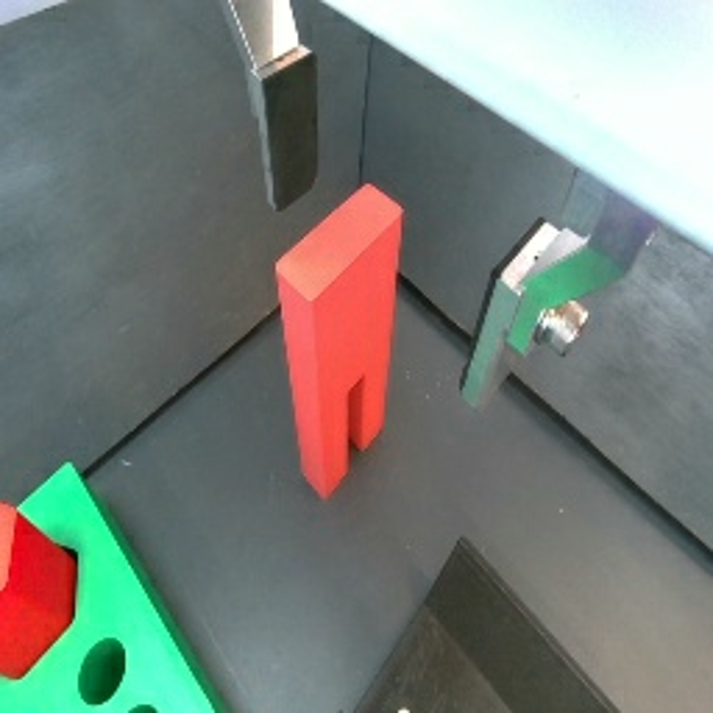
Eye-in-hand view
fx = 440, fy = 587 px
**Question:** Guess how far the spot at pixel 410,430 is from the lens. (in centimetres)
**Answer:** 32.8

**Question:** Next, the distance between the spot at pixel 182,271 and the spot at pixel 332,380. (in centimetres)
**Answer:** 16.7

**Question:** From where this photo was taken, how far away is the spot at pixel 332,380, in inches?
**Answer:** 9.0

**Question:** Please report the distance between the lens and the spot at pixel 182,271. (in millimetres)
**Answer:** 331

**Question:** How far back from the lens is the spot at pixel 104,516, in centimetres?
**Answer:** 25.4

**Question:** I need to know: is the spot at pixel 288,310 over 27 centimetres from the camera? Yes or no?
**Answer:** No

